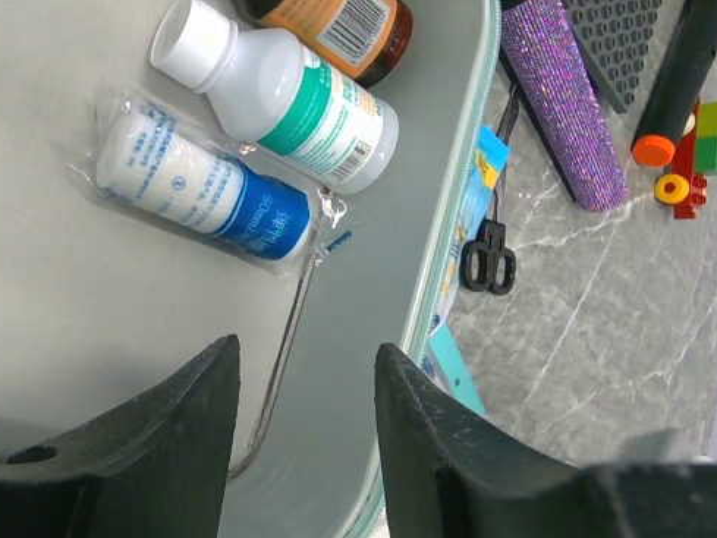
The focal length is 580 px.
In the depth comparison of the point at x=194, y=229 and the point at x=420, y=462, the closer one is the point at x=420, y=462.
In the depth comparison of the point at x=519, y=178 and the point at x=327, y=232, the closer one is the point at x=327, y=232.
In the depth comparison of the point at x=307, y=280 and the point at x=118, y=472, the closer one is the point at x=118, y=472.
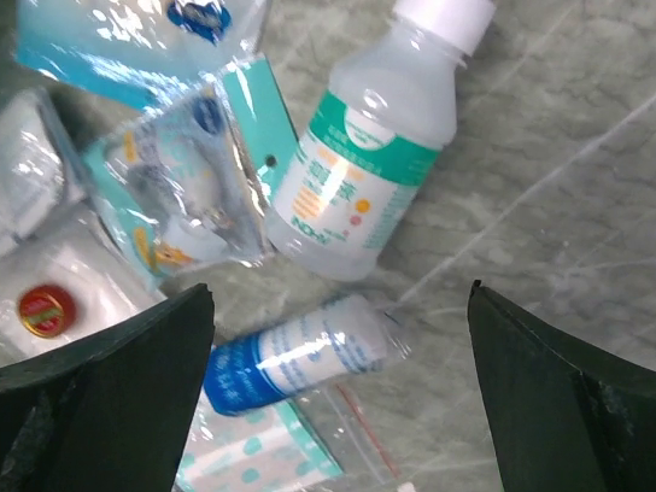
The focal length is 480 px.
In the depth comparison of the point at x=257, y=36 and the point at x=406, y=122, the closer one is the point at x=406, y=122.
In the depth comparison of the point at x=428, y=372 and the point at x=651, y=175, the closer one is the point at x=651, y=175.
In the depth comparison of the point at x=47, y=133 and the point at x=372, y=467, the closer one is the point at x=47, y=133.
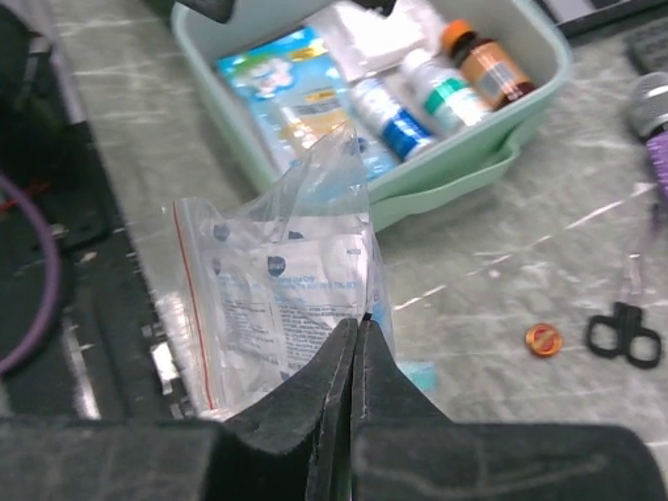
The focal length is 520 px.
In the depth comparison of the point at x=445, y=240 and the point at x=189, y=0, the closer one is the point at x=189, y=0.
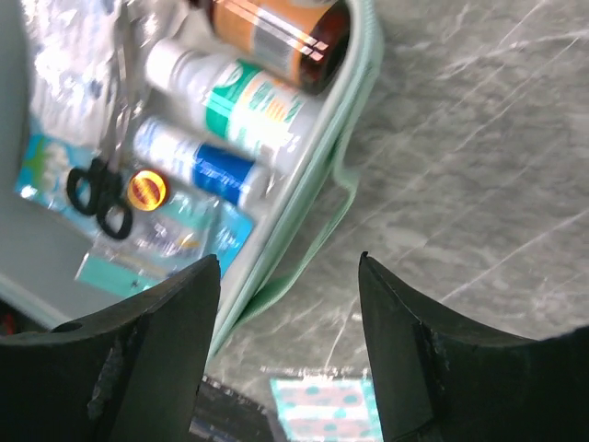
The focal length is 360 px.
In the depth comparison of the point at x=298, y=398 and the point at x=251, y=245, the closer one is the point at x=251, y=245.
